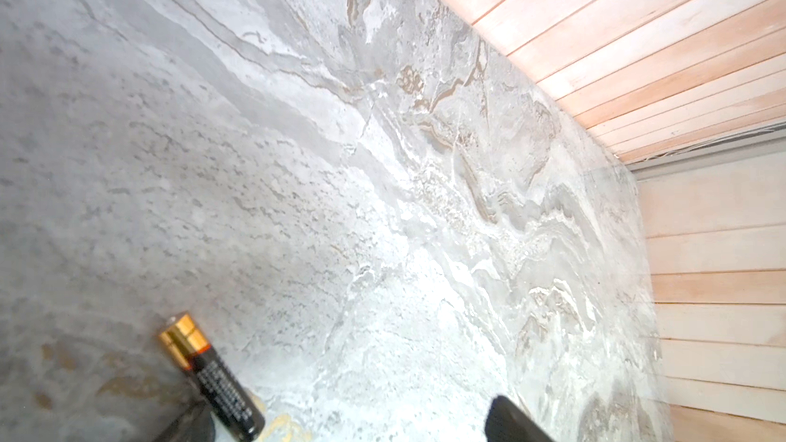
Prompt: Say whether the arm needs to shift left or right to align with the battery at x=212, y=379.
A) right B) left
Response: B) left

